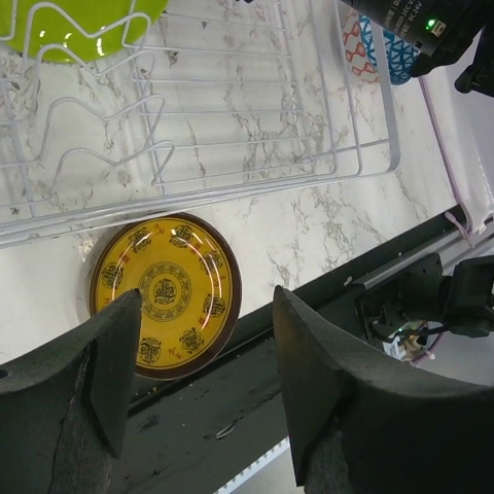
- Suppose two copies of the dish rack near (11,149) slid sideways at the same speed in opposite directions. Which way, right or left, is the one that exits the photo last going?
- right
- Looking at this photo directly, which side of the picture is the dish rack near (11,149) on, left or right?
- left
